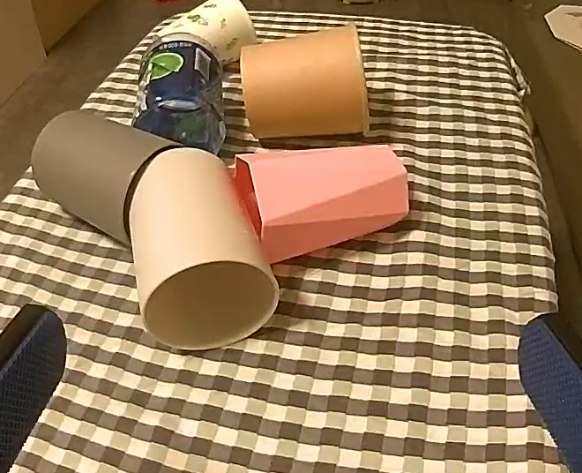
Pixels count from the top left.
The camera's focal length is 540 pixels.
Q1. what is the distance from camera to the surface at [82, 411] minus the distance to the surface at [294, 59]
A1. approx. -10.7 cm

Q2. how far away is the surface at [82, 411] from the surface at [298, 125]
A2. approx. 24.6 cm

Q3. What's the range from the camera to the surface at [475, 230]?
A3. approx. 34.4 cm

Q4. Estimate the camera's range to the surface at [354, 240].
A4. approx. 34.6 cm

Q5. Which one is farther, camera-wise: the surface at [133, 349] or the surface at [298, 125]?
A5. the surface at [298, 125]

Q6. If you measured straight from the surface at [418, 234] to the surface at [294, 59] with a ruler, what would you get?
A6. approx. 15.0 cm

